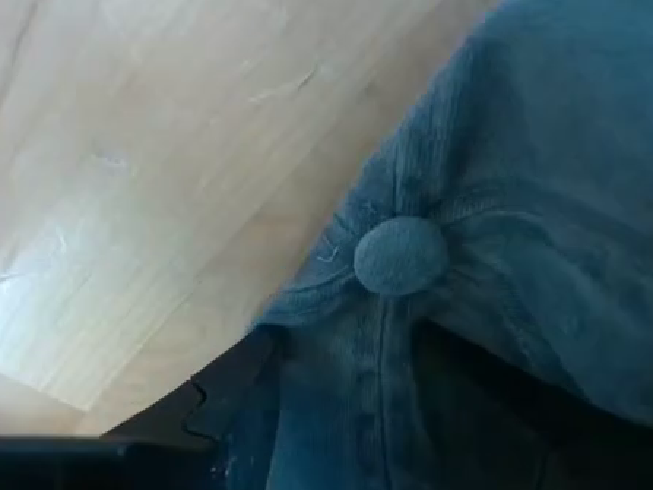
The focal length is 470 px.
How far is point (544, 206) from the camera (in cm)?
8.3
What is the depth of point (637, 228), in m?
0.079
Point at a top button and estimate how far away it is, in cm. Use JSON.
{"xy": [401, 252], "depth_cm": 8.8}
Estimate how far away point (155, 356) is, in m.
0.110
